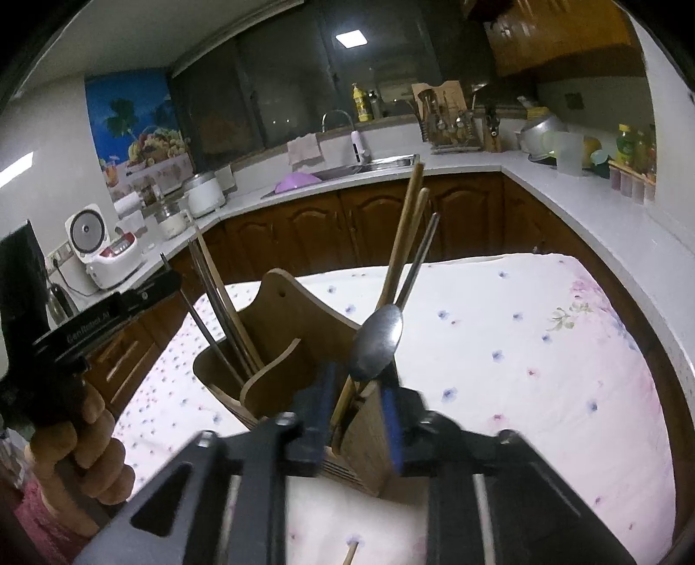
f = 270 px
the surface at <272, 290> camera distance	6.8 inches
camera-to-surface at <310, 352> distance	7.4 inches
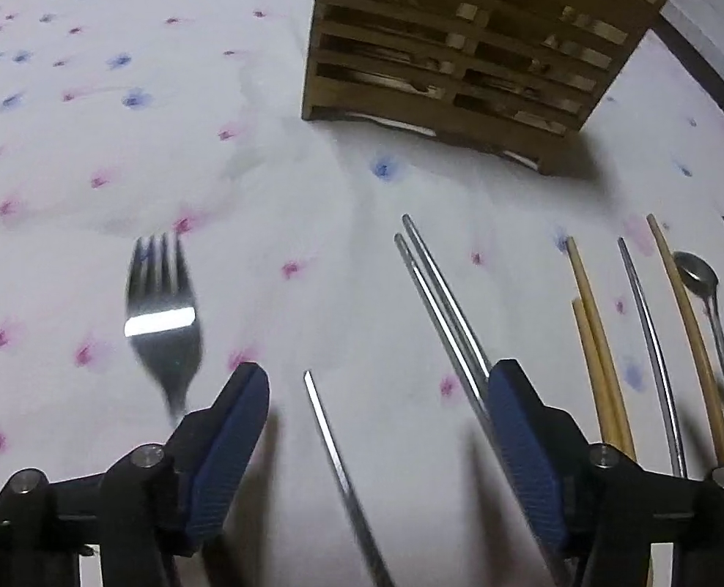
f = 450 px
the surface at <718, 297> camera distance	8.5 inches
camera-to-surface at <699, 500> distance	2.5 inches
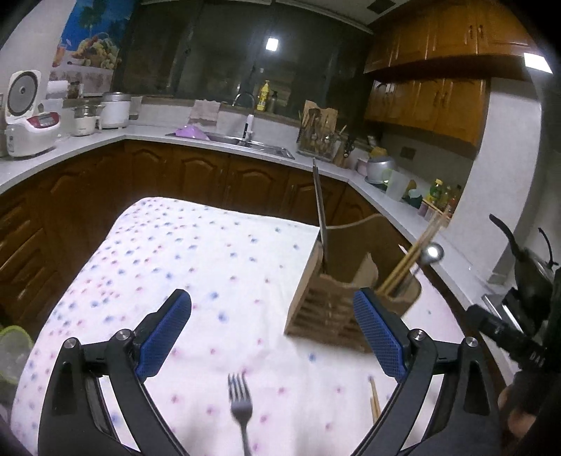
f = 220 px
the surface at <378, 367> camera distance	9.6 inches
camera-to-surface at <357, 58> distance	54.6 inches
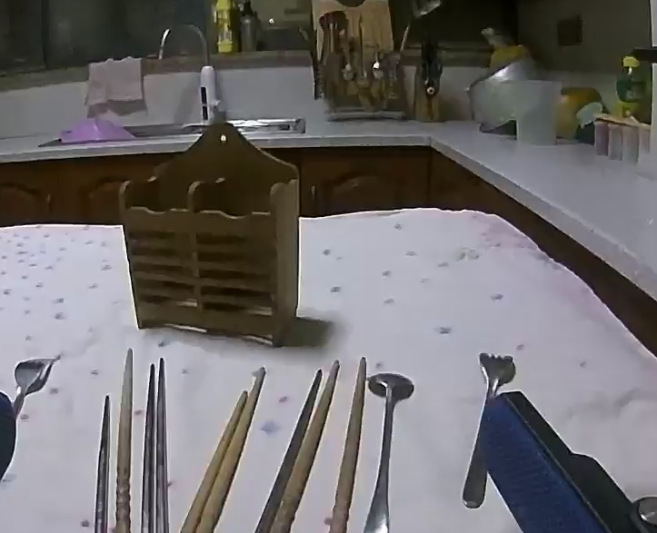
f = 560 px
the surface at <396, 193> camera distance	60.2 inches
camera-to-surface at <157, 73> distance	74.5 inches
